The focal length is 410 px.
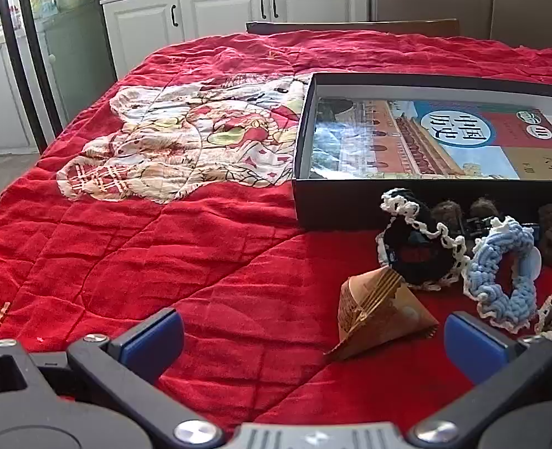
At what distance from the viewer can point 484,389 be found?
0.070 metres

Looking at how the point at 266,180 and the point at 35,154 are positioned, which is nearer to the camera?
the point at 266,180

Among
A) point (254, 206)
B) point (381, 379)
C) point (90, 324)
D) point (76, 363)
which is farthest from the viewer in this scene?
point (254, 206)

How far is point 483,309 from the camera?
190 mm

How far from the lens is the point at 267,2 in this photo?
5.604 ft

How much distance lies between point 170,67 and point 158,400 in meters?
0.632

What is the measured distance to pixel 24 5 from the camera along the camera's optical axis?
138.2cm

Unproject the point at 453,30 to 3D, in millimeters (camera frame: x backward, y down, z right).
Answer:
(-732, -404, 360)

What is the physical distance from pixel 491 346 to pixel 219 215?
238 millimetres

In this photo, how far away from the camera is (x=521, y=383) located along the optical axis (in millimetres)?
69

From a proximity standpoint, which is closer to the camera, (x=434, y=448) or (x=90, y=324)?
(x=434, y=448)

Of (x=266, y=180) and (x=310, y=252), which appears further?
(x=266, y=180)

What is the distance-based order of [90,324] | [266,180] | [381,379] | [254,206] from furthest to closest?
[266,180]
[254,206]
[90,324]
[381,379]

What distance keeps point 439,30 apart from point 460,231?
2.256 ft

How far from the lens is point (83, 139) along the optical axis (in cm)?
43.7

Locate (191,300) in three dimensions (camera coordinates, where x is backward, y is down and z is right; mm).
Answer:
(-247, 46, -52)

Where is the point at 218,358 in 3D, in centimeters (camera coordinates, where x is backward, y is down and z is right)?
(-21.4, 7.2, -3.2)

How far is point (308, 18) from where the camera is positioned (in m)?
1.718

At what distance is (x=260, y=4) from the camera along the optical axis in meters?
1.718

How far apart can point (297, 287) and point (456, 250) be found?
0.315 feet

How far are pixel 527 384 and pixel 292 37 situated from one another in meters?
0.698

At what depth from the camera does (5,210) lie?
0.340 m

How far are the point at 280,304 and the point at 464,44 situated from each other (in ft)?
2.031
